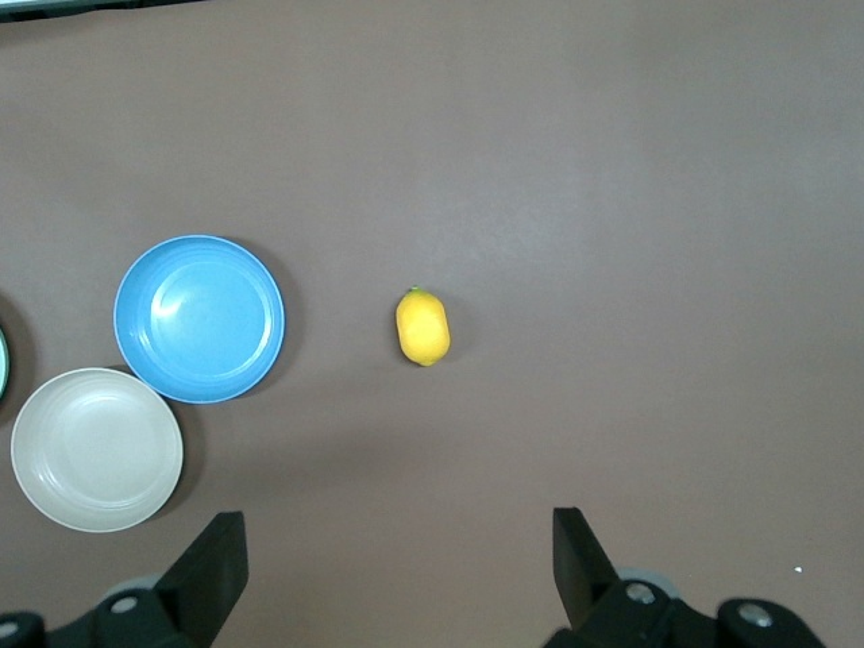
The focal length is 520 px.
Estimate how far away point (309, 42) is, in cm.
61.5
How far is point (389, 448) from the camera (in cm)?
64.9
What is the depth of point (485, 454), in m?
0.652
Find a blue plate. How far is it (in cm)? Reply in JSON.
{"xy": [199, 311], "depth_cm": 62.3}
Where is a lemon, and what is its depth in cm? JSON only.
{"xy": [421, 317], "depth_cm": 58.5}
